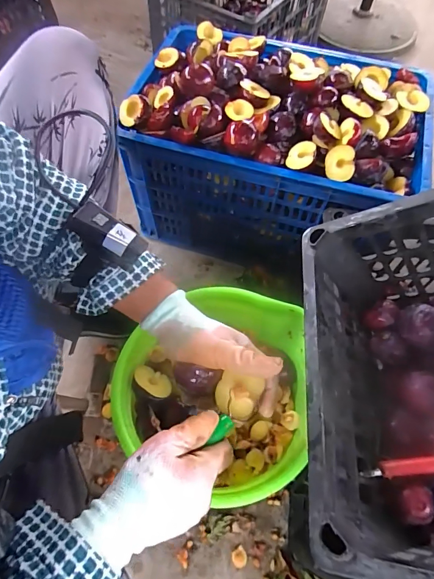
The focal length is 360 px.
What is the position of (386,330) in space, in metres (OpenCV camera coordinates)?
(0.241, 0.058, 0.525)

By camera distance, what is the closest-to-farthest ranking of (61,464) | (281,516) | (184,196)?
(61,464), (281,516), (184,196)

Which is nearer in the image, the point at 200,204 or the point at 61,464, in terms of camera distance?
the point at 61,464

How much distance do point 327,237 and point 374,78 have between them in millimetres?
398

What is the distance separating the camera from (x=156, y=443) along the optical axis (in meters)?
0.325

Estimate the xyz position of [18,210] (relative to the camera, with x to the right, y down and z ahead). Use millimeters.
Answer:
(-177, -71, 321)

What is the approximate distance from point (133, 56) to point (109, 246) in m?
1.149

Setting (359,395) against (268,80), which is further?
(268,80)

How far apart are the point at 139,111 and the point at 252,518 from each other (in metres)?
0.706

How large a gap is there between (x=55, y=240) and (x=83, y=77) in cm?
24.2

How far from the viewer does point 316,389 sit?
0.362 m

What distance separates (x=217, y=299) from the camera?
544 mm

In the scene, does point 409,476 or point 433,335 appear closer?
point 409,476

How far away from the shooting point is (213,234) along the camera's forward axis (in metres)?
0.818

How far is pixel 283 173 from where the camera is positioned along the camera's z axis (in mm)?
574

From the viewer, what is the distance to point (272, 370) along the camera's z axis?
35.6 cm

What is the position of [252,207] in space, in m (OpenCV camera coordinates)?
(0.067, -0.154, 0.681)

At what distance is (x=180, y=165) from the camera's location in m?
0.625

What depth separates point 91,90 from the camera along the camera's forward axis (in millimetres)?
461

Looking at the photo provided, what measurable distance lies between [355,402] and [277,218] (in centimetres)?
36.9

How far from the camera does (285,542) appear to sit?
23.92 inches

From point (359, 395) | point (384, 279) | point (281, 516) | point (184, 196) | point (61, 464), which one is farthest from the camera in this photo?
point (184, 196)

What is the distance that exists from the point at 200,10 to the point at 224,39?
228mm
